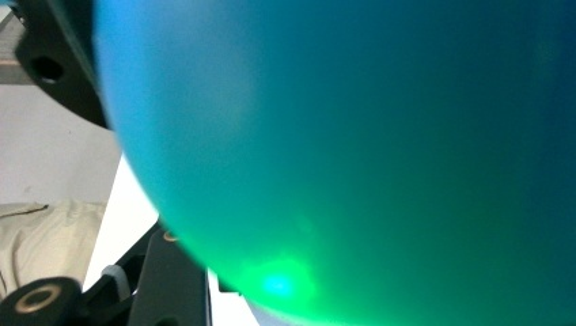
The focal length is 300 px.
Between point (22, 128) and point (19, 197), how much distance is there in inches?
12.71

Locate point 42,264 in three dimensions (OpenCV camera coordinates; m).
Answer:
(-0.267, 0.110, 0.321)

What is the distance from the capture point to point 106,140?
1114mm

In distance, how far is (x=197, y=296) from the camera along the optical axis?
0.063m

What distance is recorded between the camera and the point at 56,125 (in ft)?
3.792

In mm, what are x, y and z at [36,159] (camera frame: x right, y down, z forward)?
(-920, -15, 1073)

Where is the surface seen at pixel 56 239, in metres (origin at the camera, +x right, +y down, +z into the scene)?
(-0.262, 0.086, 0.333)

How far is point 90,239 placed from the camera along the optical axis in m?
0.333

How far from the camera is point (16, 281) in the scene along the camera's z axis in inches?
12.67

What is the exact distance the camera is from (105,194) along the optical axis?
3.252 ft

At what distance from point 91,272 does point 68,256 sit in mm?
149

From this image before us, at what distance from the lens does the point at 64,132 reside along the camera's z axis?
3.733 ft

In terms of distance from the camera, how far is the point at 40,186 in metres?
1.014

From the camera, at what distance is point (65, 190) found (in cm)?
100.5
